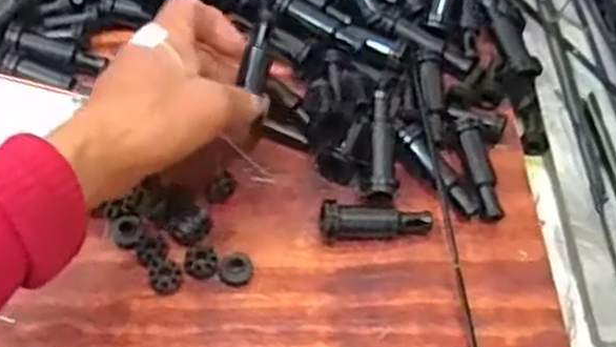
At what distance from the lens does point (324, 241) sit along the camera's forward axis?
489 millimetres

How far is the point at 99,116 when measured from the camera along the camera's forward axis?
384 millimetres

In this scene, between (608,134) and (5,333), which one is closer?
(5,333)

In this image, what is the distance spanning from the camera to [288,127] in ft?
1.733

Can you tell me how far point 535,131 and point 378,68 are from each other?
11.3 cm

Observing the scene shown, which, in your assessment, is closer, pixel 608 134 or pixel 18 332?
pixel 18 332

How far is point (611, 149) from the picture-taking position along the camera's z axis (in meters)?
0.544

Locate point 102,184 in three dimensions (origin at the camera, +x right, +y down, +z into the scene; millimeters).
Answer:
(-100, 6, 392)

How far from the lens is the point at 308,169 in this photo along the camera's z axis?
52.1cm

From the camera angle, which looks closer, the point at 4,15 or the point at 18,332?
the point at 18,332

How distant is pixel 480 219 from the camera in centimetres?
50.5

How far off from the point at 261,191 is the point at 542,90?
215 mm

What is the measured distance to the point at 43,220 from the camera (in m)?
0.360

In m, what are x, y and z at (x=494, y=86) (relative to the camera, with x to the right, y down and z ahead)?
(0.124, -0.057, 0.558)

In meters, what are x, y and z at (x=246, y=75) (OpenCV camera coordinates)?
(-0.037, -0.058, 0.492)

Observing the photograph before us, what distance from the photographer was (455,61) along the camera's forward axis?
561mm

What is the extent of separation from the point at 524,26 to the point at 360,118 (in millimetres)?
157

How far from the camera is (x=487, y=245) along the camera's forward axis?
0.498 meters

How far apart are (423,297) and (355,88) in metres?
0.144

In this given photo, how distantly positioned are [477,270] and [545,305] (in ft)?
0.142

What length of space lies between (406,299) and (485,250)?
0.197ft
